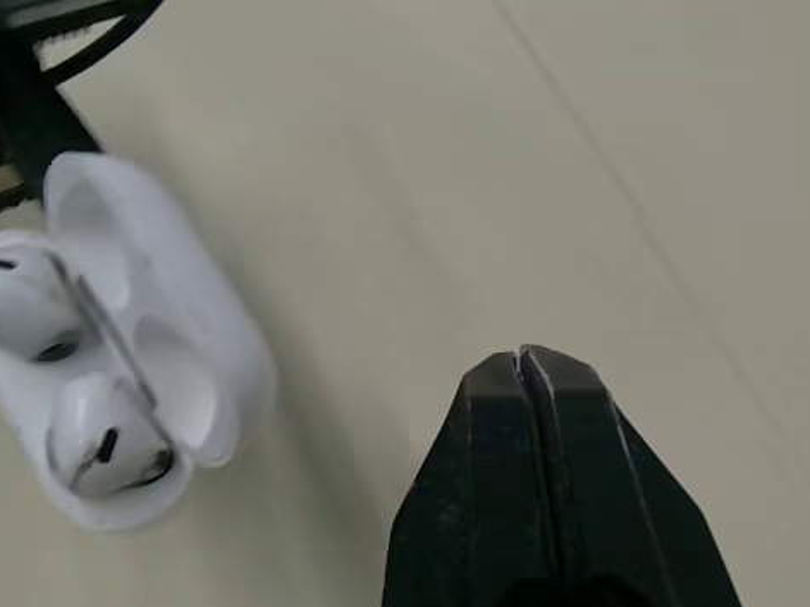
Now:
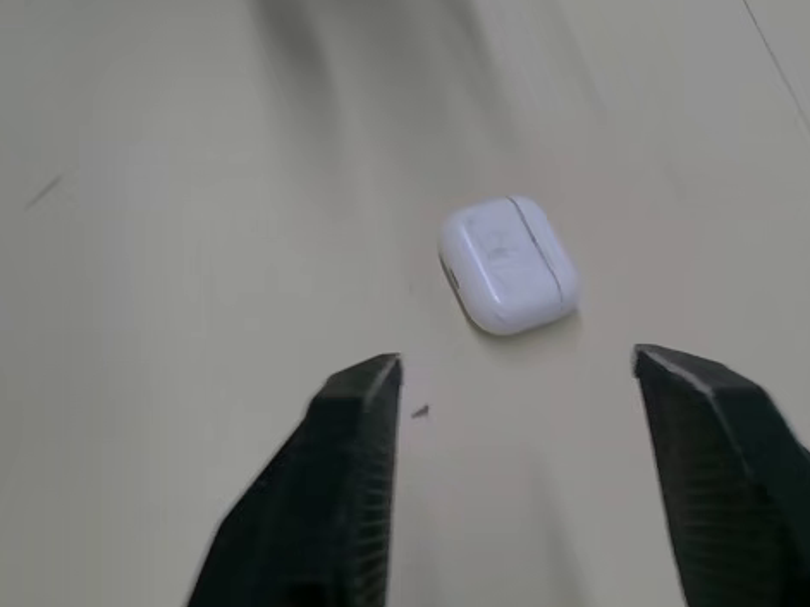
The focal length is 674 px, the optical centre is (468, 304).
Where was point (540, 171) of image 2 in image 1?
[328, 323]
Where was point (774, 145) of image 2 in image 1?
[591, 221]
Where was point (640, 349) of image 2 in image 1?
on the gripper
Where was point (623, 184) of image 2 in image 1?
[422, 313]
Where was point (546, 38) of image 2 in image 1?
[328, 172]
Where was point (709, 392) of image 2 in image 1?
on the gripper
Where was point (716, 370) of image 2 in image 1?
on the gripper
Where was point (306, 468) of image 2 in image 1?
on the gripper
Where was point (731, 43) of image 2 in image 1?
[534, 121]
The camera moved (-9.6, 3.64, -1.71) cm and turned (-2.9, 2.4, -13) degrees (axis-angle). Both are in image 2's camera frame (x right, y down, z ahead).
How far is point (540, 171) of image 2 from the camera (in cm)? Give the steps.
In image 1: (328, 323)
Lens distortion: small
Without the rotation = (328, 323) rotated by (2.9, -2.4, 13) degrees = (302, 254)
Disparity in x = 302 - 540 = -238 px
Pixels from centre = 302 - 468 = -166 px
Depth = (focal length * move right - pixels from centre * move ahead) / disparity = (674 * (-9.6) - (-166) * (-1.71)) / (-238) = (-6470.4 - 283.86) / (-238) = -6754.26 / (-238) = 28.4 cm
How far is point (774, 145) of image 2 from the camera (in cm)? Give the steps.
In image 1: (591, 221)
Lens distortion: small
Without the rotation = (591, 221) rotated by (2.9, -2.4, 13) degrees = (582, 214)
Disparity in x = 582 - 774 = -192 px
Pixels from centre = 582 - 468 = 114 px
Depth = (focal length * move right - pixels from centre * move ahead) / disparity = (674 * (-9.6) - 114 * (-1.71)) / (-192) = (-6470.4 - (-194.94)) / (-192) = -6275.46 / (-192) = 32.7 cm
